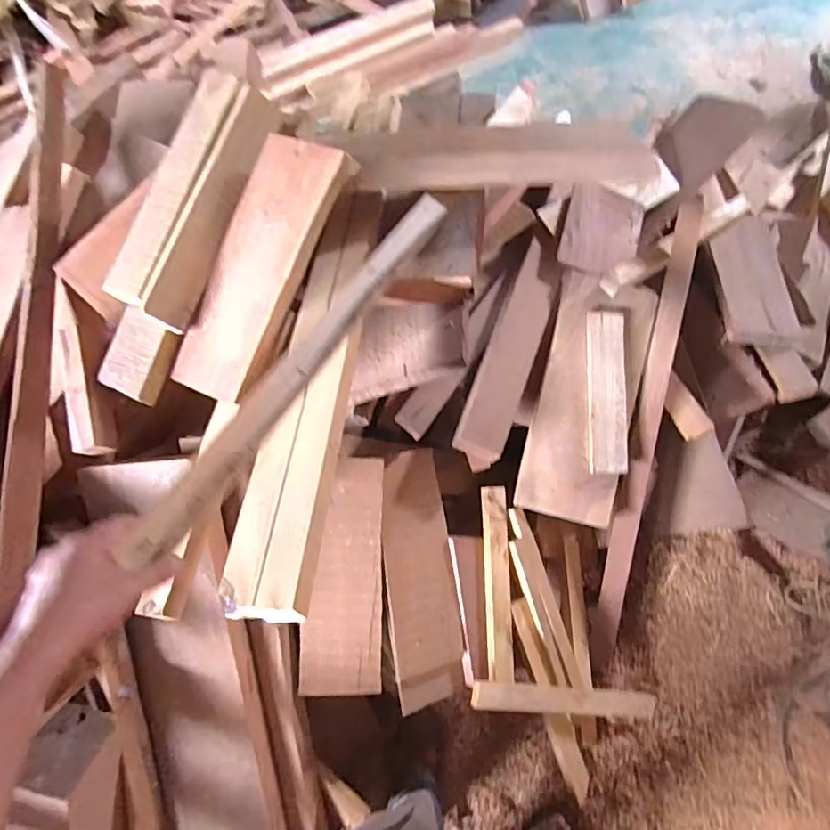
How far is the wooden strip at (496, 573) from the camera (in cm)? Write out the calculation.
Endpoints: (492, 486), (501, 683)
Real span ~ 41.3 cm
Span in pixels = sqrt((501 - 492)**2 + (683 - 486)**2) = 197 px
Focal length ~ 530 px
Depth = focal length * real span / span in pixels = 530 * 41.3 / 197 = 111.1 cm
